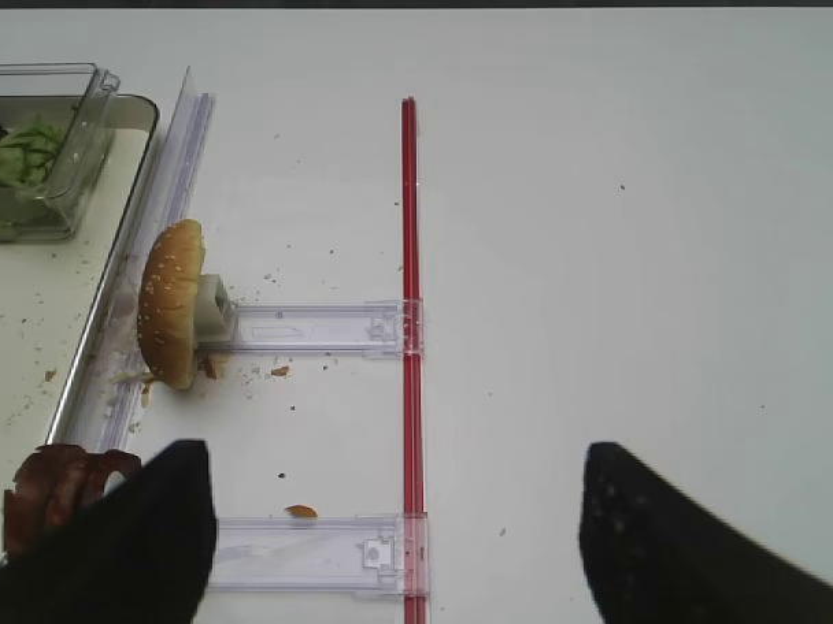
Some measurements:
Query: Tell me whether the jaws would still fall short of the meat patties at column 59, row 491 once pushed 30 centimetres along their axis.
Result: No.
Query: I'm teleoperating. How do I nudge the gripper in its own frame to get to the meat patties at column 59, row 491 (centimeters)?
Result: Left: 14.3 centimetres / down: 10.4 centimetres / forward: 14.0 centimetres.
